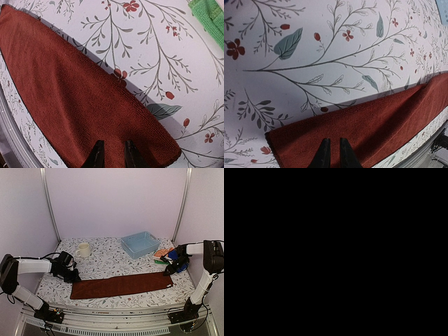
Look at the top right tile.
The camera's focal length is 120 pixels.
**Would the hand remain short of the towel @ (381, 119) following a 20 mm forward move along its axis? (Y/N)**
Y

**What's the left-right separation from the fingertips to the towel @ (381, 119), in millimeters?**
64 mm right, roughly.

